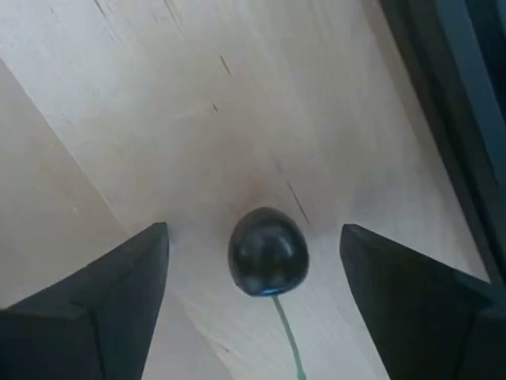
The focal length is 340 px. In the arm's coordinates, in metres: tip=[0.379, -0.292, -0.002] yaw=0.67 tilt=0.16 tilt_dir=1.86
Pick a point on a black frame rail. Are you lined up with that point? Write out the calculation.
Black frame rail: pixel (471, 106)
Where the gripper would land: (251, 247)
Gap right in the picture ~ 0.055 m
Gap up in the picture ~ 0.043 m
Picture right, in the arm's axes = (cos(yaw), sin(yaw)) = (cos(0.67), sin(0.67)) = (0.784, 0.621)
Picture up, in the arm's axes = (-sin(yaw), cos(yaw)) = (-0.621, 0.784)
Move = gap right * picture right + gap up * picture up = 0.055 * (0.784, 0.621) + 0.043 * (-0.621, 0.784) = (0.016, 0.068) m
Target = tip + move = (0.379, -0.292) + (0.016, 0.068) = (0.395, -0.224) m
Length of the move = sqrt(0.016**2 + 0.068**2) = 0.070 m
Lined up (within 0.02 m)? 0.070 >= 0.02, so no
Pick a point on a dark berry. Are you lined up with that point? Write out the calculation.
Dark berry: pixel (268, 251)
Where the gripper would land: (251, 247)
Gap right in the picture ~ 0.003 m
Gap up in the picture ~ 0.003 m
Picture right, in the arm's axes = (cos(yaw), sin(yaw)) = (cos(0.67), sin(0.67)) = (0.784, 0.621)
Picture up, in the arm's axes = (-sin(yaw), cos(yaw)) = (-0.621, 0.784)
Move = gap right * picture right + gap up * picture up = 0.003 * (0.784, 0.621) + 0.003 * (-0.621, 0.784) = (0.000, 0.004) m
Target = tip + move = (0.379, -0.292) + (0.000, 0.004) = (0.379, -0.288) m
Length of the move = sqrt(0.000**2 + 0.004**2) = 0.004 m
Lined up (within 0.02 m)? 0.004 < 0.02, so yes
